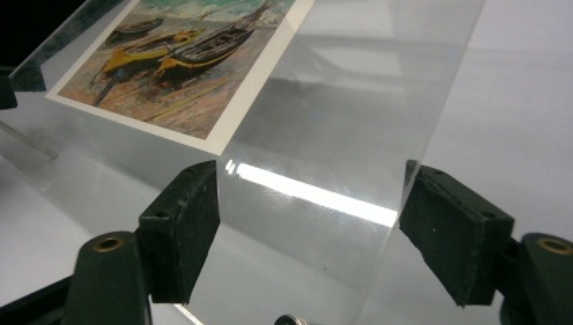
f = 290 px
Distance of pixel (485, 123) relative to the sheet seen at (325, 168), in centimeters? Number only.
9.8

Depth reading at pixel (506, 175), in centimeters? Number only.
15.1

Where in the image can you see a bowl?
No bowl in this image.

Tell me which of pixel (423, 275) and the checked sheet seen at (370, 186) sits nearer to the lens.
No checked sheet visible.

